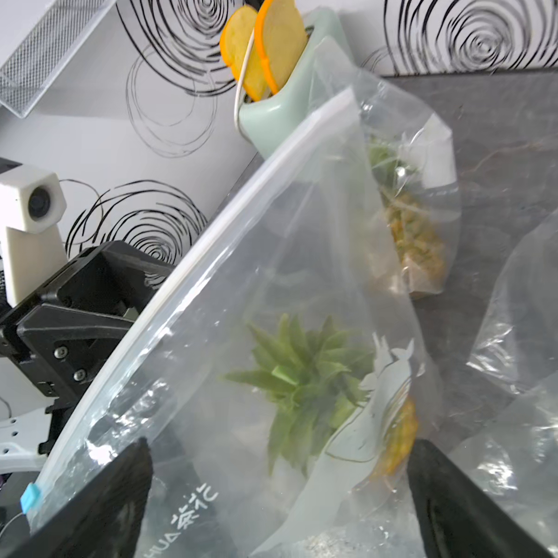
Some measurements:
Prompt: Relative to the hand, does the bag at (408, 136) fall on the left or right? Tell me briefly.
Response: Should be right.

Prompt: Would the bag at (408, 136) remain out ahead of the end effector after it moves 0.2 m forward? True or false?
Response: true

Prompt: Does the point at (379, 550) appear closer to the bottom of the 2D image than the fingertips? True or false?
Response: True.

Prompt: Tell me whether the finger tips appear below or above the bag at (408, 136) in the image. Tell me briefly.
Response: The finger tips appear below the bag at (408, 136) in the image.

